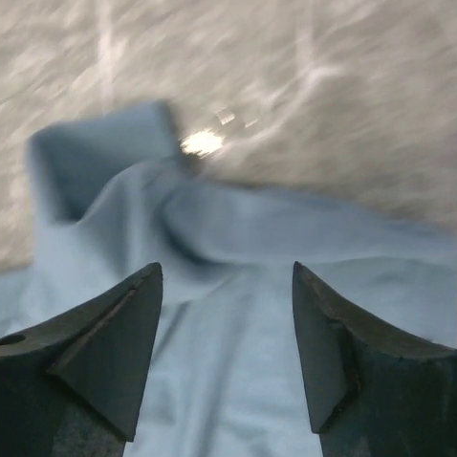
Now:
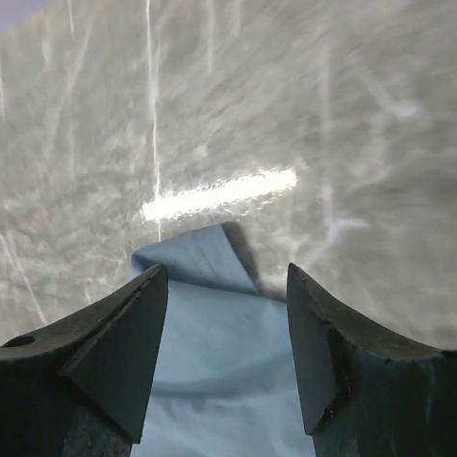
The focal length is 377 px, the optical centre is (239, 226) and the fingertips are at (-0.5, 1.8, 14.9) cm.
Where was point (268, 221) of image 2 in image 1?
[237, 76]
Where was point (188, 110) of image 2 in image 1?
out of view
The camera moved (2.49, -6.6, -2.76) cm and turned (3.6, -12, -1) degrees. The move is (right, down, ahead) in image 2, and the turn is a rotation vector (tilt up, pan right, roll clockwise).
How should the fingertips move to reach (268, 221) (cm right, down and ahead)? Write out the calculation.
In image 1: (237, 76)
Lens distortion: small
Without the rotation = (237, 76) rotated by (-3.6, 12, 1) degrees = (319, 101)
Disparity in y = 101 - 221 = -120 px
Pixels from centre = 101 - 226 = -125 px
Depth = (focal length * move down - pixels from centre * move ahead) / disparity = (377 * (-6.6) - (-125) * (-2.76)) / (-120) = (-2488.2 - 345) / (-120) = -2833.2 / (-120) = 23.6 cm
Right of the camera = (x - centre x) * depth / focal length = (268 - 239) * 23.6 / 377 = 1.8 cm
Down from the camera = (y - centre y) * depth / focal length = (221 - 226) * 23.6 / 377 = -0.3 cm
Offset = (right, down, depth) - fingertips = (1.8, -0.3, 23.6) - (-0.5, 1.8, 14.9) = (2.3, -2.1, 8.7) cm
Would the fingertips close on that exact spot? no
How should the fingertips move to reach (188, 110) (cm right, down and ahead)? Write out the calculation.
In image 1: out of view, so can't triangulate
Depth: about 23.8 cm
Right of the camera = (x - centre x) * depth / focal length = (188 - 239) * 23.8 / 377 = -3.2 cm
Down from the camera = (y - centre y) * depth / focal length = (110 - 226) * 23.8 / 377 = -7.3 cm
Offset = (right, down, depth) - fingertips = (-3.2, -7.3, 23.8) - (-0.5, 1.8, 14.9) = (-2.7, -9.1, 8.9) cm
Would the fingertips close on that exact spot? no
